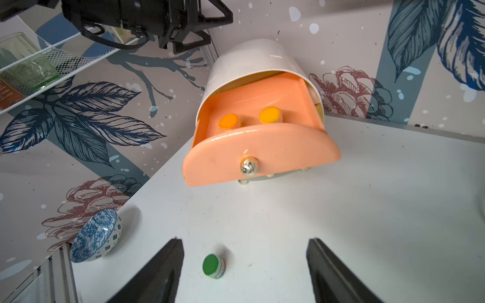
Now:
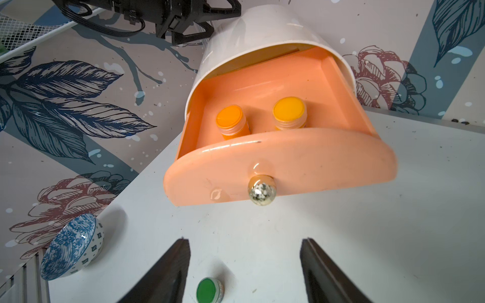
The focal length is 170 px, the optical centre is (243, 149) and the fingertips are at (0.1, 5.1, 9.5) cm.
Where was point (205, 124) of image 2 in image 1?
[211, 128]
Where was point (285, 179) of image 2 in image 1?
[265, 159]
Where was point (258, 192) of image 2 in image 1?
[246, 167]
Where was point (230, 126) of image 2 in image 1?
[229, 128]
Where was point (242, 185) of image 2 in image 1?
[236, 165]
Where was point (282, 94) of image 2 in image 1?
[267, 105]
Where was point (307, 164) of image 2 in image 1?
[277, 148]
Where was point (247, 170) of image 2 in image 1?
[239, 154]
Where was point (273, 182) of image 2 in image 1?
[256, 161]
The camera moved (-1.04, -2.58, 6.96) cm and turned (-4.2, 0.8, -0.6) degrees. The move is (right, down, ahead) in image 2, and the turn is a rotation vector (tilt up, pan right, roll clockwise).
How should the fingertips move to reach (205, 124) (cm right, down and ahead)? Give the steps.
In image 1: (211, 128)
Lens distortion: small
With the camera's turn undone = (211, 128) rotated by (4.2, -0.8, 0.6) degrees = (208, 115)
Disparity in y = 115 - 124 = -9 px, too small to triangulate
Depth by eye ≈ 23.3 cm
Right of the camera ≈ -5.1 cm
Down from the camera ≈ -3.2 cm
From the fingertips = (right, down, depth) - fingertips = (-5.1, -3.2, 23.3) - (0.1, 5.1, 9.5) = (-5.2, -8.3, 13.8) cm
Between the fingers? no
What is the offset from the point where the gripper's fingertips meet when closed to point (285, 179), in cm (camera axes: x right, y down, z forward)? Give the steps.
In image 1: (265, 159)
Lens distortion: small
With the camera's turn undone = (265, 159) rotated by (4.2, -0.8, 0.6) degrees = (263, 147)
Disparity in y = 147 - 179 = -32 px
Pixels from centre = 147 - 149 = -2 px
Depth = (focal length * move down - pixels from centre * move ahead) / disparity = (170 * (-2.58) - (-2) * 6.96) / (-32) = (-438.6 - (-13.92)) / (-32) = -424.68 / (-32) = 13.3 cm
Right of the camera ≈ 3.3 cm
Down from the camera ≈ 2.1 cm
From the fingertips = (right, down, depth) - fingertips = (3.3, 2.1, 13.3) - (0.1, 5.1, 9.5) = (3.2, -3.0, 3.8) cm
Between the fingers? no
